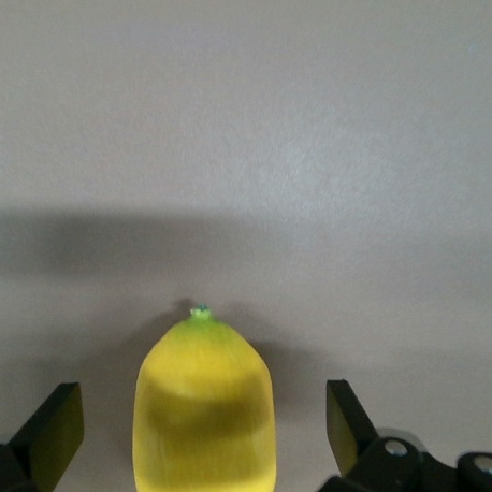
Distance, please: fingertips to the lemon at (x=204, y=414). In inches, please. 0.7 inches
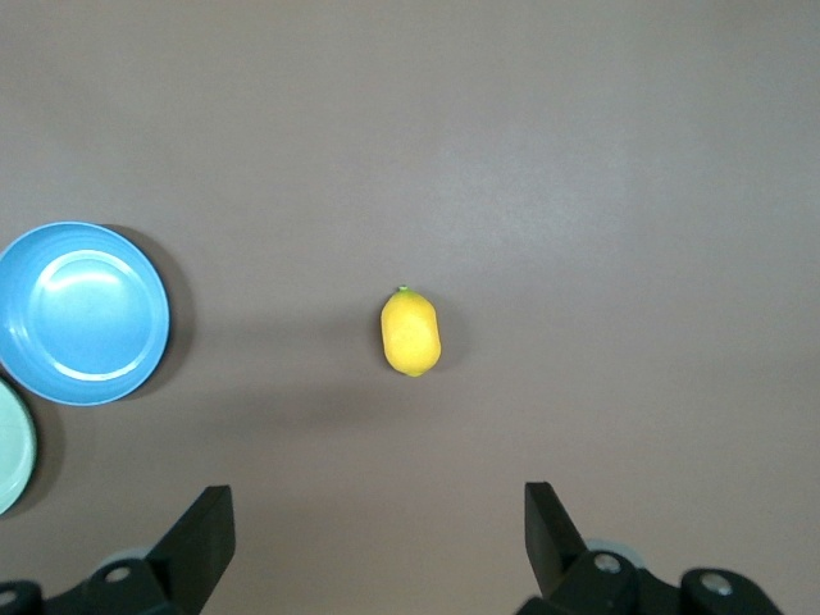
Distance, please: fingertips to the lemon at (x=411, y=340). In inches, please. 12.3 inches
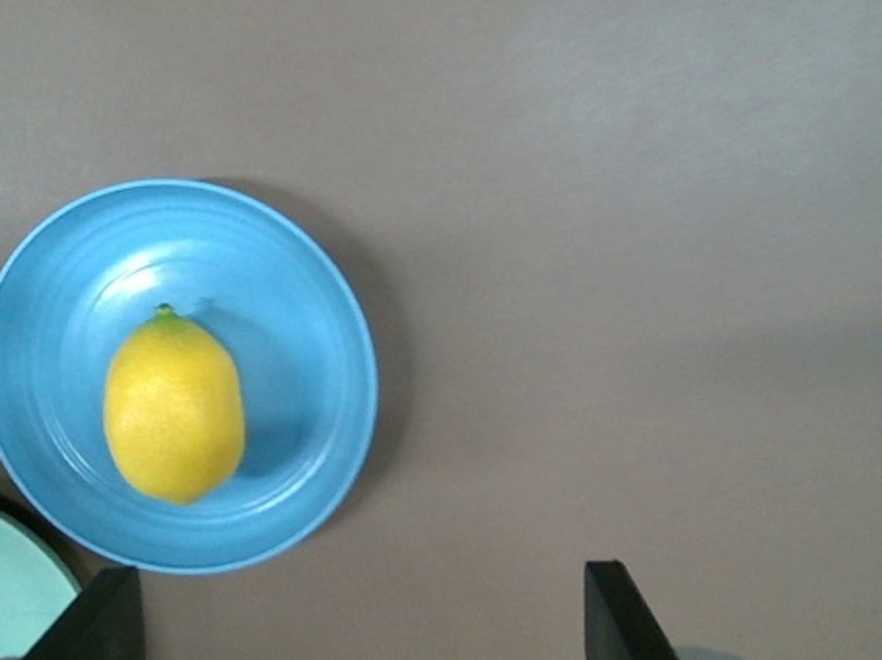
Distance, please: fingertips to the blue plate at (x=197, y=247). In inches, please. 9.3 inches
